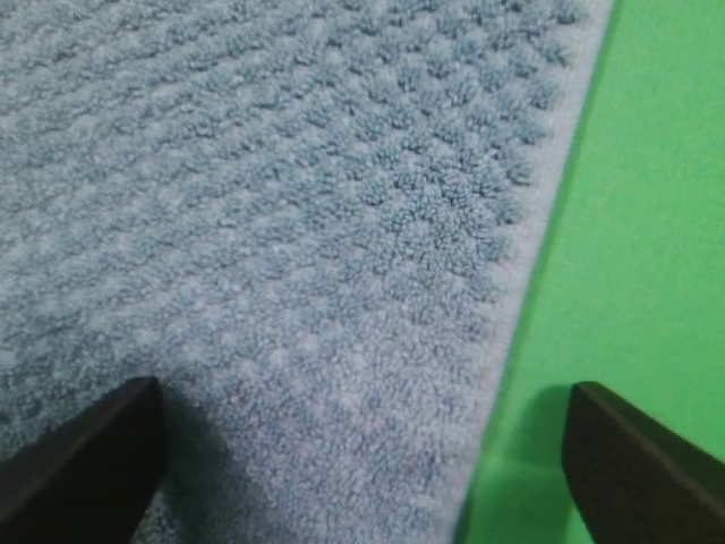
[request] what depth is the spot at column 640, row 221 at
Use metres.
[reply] 0.131
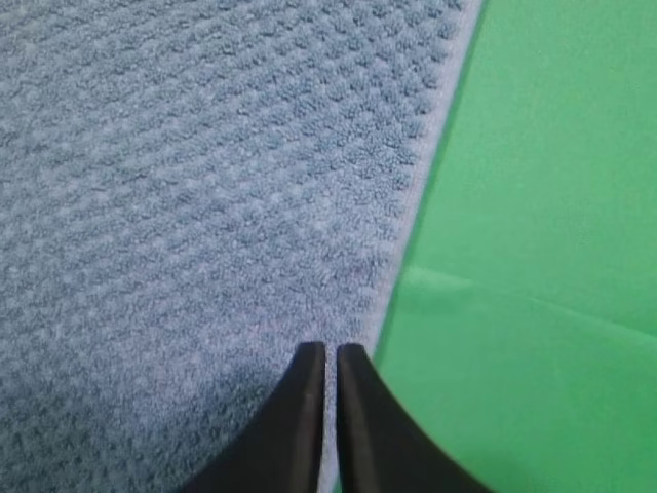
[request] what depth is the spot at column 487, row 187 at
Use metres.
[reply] 0.181
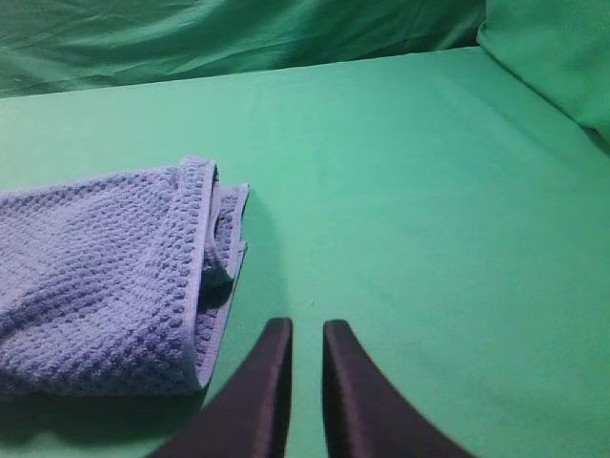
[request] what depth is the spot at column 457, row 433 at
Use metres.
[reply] 0.273
